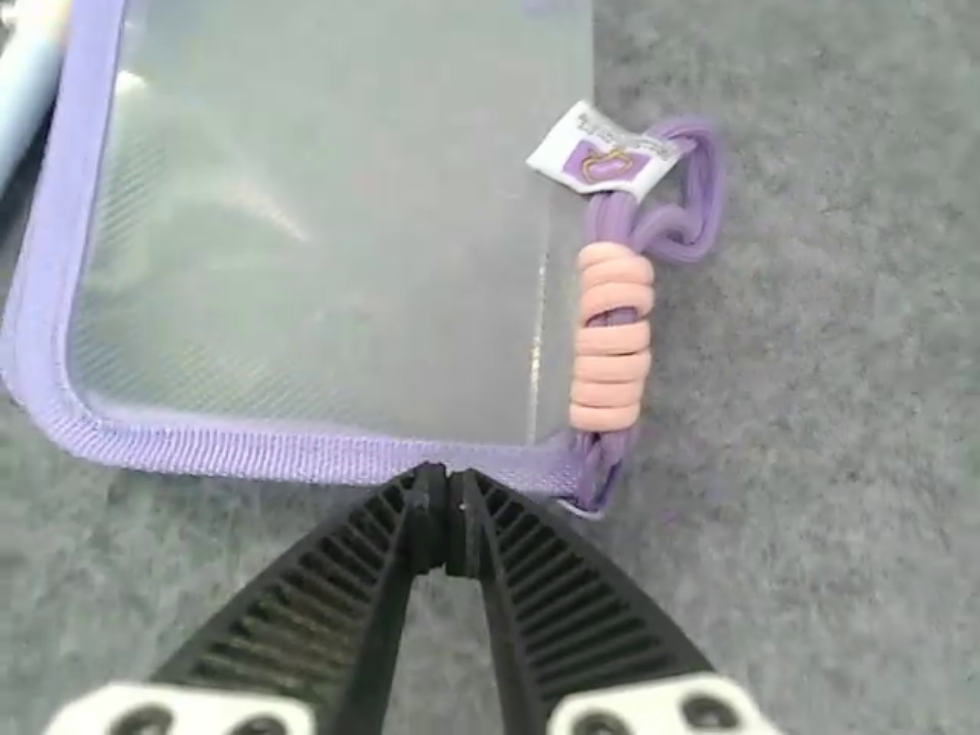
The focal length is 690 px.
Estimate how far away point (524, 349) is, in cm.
19.3
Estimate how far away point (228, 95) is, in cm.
18.3
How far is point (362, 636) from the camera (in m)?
0.088
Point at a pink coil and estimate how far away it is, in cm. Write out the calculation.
Pixel: (613, 328)
Edges: (607, 431), (618, 245)
Apparent size = sqrt((618 - 607)^2 + (431 - 245)^2) = 186 px
Real size ≈ 4.8 cm
Depth = focal length * real size / apparent size = 690 * 4.8 / 186 = 17.8 cm
